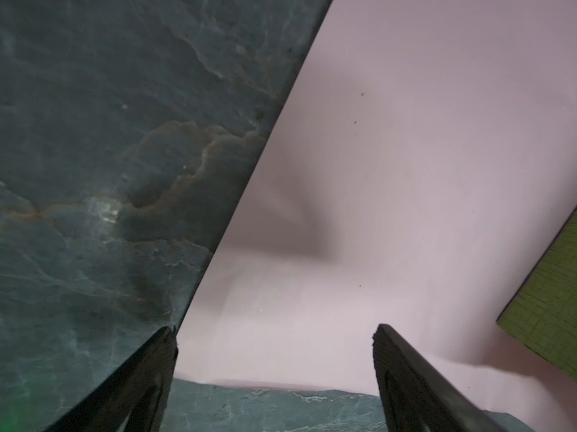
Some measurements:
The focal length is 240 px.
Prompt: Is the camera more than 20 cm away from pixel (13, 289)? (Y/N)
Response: N

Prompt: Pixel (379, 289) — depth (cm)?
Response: The depth is 13.8 cm.

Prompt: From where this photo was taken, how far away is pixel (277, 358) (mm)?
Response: Pixel (277, 358) sits about 132 mm away.

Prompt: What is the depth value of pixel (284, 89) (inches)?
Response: 3.5 in from the camera.

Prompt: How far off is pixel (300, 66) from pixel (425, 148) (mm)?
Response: Estimated: 69 mm.

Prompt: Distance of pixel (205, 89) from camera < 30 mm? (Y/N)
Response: N

